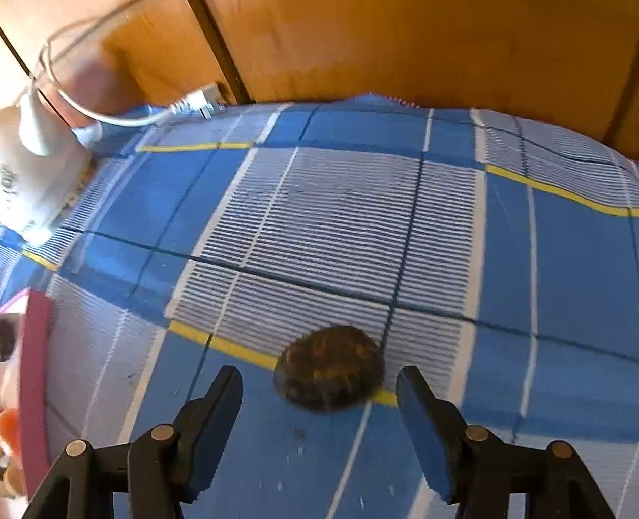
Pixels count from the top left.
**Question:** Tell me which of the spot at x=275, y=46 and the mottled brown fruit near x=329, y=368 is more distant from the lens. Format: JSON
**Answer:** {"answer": "spot at x=275, y=46"}

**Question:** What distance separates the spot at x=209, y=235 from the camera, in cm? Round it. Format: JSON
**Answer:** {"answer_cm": 21}

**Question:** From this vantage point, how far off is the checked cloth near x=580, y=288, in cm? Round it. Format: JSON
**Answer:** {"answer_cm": 14}

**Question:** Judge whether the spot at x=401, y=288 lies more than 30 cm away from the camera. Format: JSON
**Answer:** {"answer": false}

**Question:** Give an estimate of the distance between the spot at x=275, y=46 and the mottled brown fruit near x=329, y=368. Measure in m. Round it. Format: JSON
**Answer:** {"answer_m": 0.28}

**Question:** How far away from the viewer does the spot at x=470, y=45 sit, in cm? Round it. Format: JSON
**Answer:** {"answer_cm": 19}

